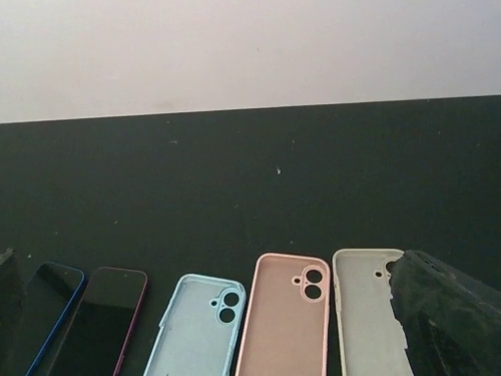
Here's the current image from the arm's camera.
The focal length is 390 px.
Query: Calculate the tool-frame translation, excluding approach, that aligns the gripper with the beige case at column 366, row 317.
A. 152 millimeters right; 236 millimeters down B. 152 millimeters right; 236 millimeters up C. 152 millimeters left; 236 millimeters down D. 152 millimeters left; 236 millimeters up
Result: A
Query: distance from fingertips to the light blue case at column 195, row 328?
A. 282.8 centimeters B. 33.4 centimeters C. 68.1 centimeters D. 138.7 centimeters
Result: B
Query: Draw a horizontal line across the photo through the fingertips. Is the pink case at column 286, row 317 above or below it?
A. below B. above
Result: A
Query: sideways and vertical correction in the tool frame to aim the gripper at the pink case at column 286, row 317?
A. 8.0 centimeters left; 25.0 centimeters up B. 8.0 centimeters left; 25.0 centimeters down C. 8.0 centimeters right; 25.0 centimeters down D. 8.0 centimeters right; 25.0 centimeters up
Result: C
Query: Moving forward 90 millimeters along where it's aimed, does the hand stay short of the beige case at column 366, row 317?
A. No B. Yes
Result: B
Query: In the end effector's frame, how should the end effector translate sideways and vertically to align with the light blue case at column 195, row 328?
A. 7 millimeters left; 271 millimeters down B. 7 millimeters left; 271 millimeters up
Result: A
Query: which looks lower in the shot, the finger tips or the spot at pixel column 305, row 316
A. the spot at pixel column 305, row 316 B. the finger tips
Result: A
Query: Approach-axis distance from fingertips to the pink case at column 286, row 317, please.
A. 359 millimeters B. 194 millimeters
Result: B
